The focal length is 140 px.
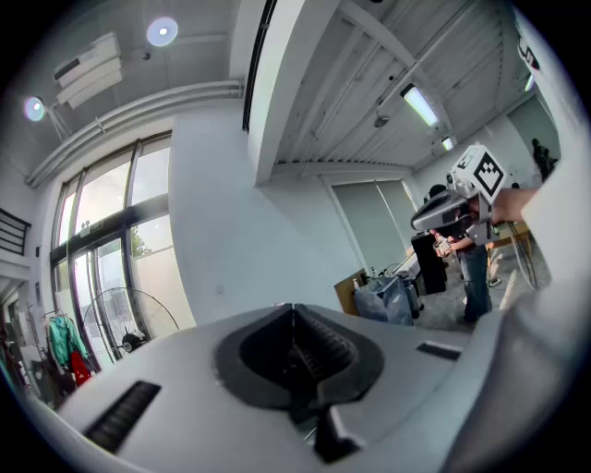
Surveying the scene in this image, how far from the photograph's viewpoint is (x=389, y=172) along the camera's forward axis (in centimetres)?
337.6

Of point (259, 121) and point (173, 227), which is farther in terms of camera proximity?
point (173, 227)

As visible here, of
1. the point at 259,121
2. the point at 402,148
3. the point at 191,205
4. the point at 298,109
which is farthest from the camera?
the point at 402,148

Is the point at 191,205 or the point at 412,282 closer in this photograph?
the point at 191,205

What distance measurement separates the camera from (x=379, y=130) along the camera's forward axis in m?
1.84

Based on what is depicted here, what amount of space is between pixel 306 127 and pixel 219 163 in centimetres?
129.4

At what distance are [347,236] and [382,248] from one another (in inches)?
44.03

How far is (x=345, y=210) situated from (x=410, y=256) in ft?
7.07

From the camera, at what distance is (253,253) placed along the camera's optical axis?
5.148 feet

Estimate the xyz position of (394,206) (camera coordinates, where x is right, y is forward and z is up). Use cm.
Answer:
(275.4, 332.2, 84.8)

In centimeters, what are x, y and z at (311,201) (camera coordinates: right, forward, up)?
(25.4, 207.7, 53.9)

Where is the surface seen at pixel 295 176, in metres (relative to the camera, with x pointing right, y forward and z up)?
(0.001, 2.119, 0.963)

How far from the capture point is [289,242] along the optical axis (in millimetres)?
1759

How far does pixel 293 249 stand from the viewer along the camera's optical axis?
1.75 m

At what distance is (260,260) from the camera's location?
1.58 metres

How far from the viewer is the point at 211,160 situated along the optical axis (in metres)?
1.71

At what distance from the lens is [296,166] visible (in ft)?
6.78

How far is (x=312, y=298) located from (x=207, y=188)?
6.396ft

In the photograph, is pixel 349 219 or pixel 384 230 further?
pixel 384 230

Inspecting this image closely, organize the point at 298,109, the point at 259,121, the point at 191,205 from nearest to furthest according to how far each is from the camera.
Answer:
the point at 259,121, the point at 298,109, the point at 191,205

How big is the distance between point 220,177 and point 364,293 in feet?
7.99

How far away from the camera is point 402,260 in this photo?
2.77 metres

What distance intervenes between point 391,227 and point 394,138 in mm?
2016
